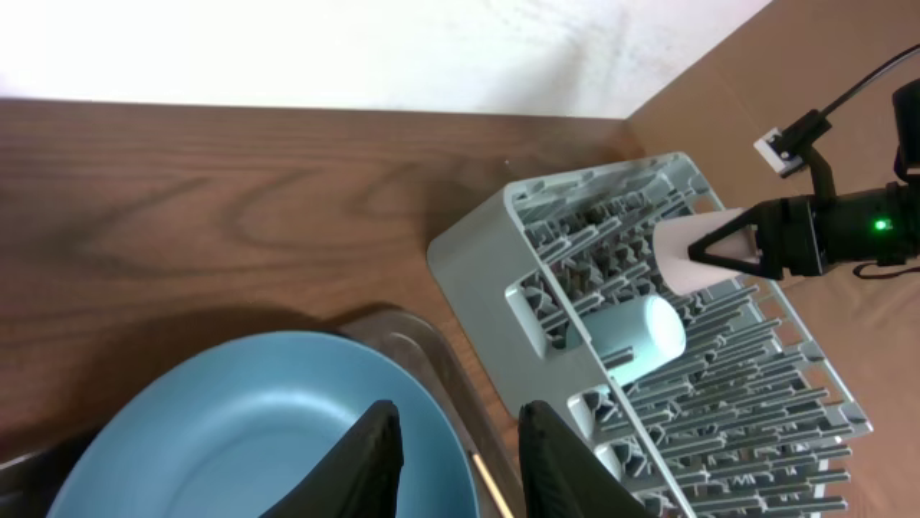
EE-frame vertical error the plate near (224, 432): down by 12.2 cm
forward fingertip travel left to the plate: 11.3 cm
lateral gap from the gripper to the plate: left by 12.8 cm
